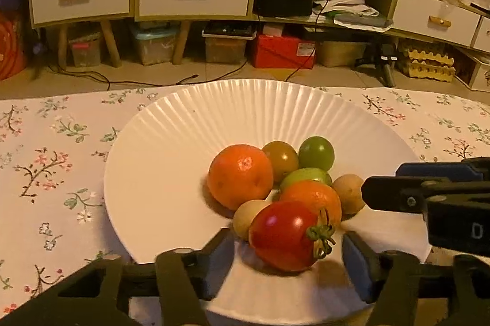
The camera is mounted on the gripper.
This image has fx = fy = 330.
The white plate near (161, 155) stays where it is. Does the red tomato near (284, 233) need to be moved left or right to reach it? left
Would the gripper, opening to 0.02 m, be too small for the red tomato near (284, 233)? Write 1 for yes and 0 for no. 1
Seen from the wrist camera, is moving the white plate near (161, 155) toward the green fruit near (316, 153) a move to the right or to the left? right
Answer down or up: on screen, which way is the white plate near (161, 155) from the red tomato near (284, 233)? up
